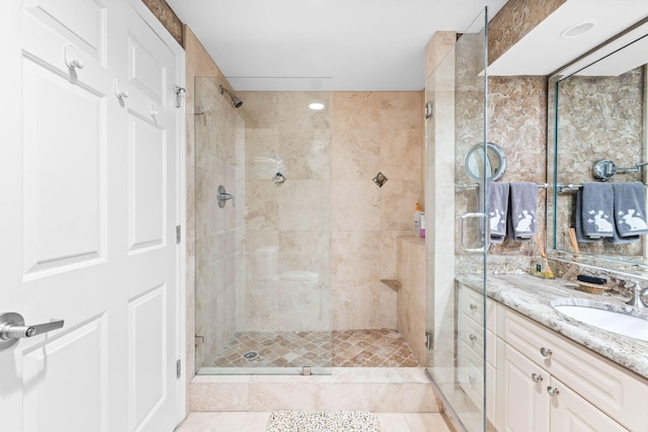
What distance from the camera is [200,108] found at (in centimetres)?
200

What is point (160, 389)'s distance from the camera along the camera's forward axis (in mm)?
1606

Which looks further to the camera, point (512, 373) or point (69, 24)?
point (512, 373)

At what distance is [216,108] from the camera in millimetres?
2104

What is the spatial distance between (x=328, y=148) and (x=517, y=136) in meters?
1.28

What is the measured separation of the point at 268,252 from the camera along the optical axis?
2.15 meters

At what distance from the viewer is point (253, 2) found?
5.42 feet

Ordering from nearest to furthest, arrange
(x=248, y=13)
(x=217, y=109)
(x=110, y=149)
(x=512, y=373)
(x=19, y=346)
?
(x=19, y=346) → (x=110, y=149) → (x=512, y=373) → (x=248, y=13) → (x=217, y=109)

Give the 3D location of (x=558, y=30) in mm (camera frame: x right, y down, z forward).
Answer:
(1179, -932, 1507)

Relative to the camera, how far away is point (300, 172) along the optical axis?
6.95ft

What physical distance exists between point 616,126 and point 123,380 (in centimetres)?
268

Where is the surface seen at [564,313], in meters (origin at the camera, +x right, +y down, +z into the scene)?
(1.07, 0.43, 1.33)

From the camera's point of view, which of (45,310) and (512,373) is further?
(512,373)

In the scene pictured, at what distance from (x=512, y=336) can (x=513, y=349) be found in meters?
0.06

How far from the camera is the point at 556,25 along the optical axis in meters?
1.47

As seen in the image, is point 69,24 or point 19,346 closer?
point 19,346

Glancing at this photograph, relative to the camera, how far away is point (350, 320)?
3016 mm

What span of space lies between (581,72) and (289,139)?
1825 millimetres

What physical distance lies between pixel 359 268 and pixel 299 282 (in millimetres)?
1018

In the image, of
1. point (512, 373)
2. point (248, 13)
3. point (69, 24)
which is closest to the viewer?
point (69, 24)

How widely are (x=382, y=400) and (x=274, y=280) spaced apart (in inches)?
41.5

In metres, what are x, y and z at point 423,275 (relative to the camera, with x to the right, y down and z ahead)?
(0.71, 0.43, 2.14)

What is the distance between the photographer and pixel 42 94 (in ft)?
2.97
